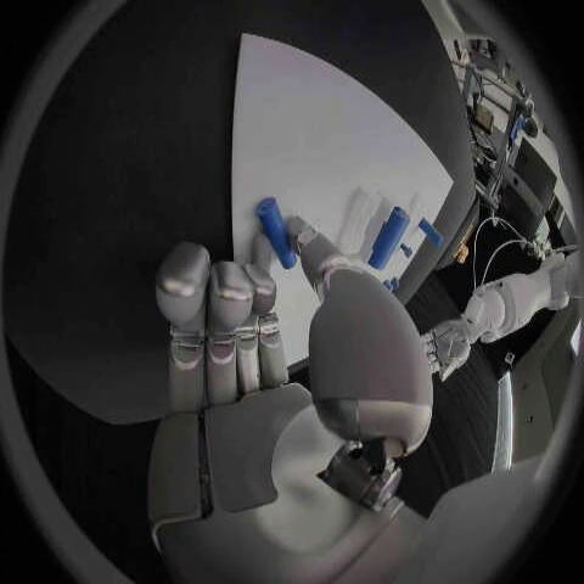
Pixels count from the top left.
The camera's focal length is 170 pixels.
The surface at (228,166) and the short blue peg near (276,232): which of them is farther from the lens? -> the short blue peg near (276,232)
Which is the far one, the surface at (153,376) or the surface at (336,187)? -> the surface at (153,376)
Along the viewing direction, how far away is the surface at (265,186)? -> 101 mm
Looking at this photo, what's the depth of the surface at (155,409)? -> 220 mm
